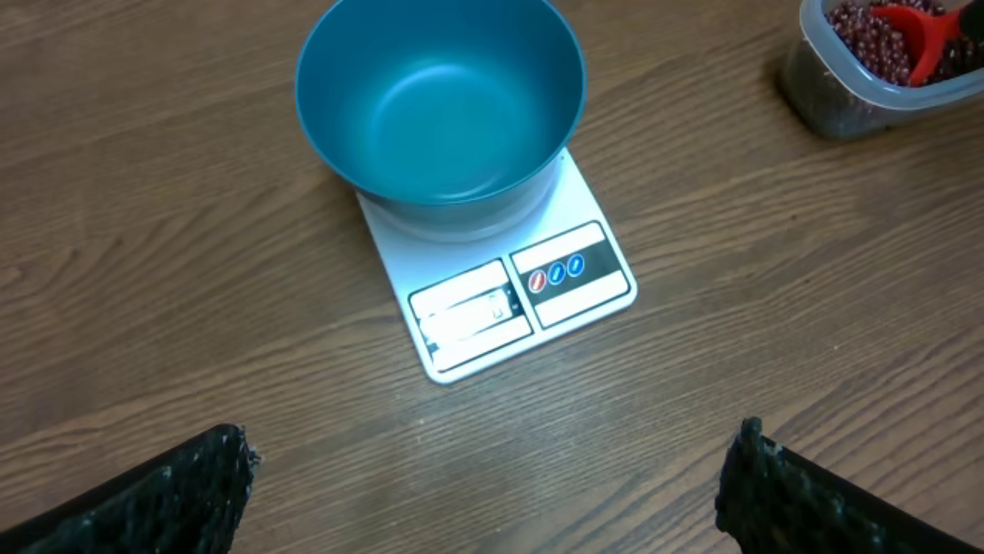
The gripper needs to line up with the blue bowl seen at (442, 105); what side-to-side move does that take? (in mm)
36 millimeters left
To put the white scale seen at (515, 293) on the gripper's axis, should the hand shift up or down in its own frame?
down
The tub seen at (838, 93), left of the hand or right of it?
right
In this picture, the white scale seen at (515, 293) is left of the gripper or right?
right
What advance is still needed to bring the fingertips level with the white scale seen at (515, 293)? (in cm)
about 22.2 centimeters
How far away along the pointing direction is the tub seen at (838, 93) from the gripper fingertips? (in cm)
about 30.5 centimeters
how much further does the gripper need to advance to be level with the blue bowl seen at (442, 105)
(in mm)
about 295 millimeters
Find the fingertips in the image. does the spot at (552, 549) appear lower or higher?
lower
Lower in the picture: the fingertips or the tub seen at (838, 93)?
the fingertips
